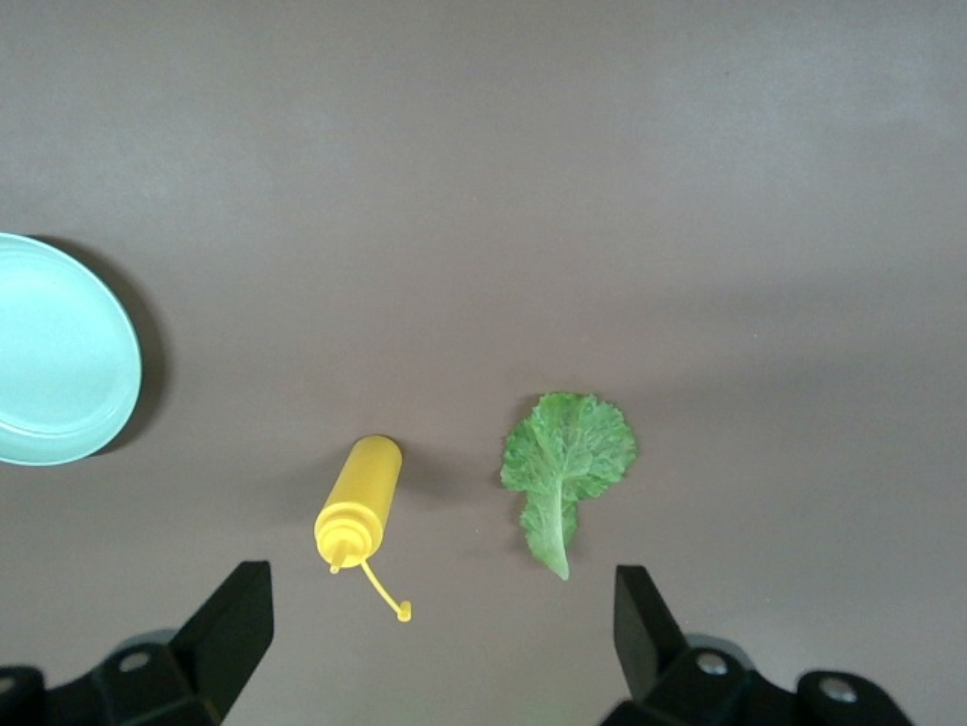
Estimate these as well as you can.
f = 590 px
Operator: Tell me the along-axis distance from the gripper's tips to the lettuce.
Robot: about 0.353 m
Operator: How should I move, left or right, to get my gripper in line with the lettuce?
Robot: right
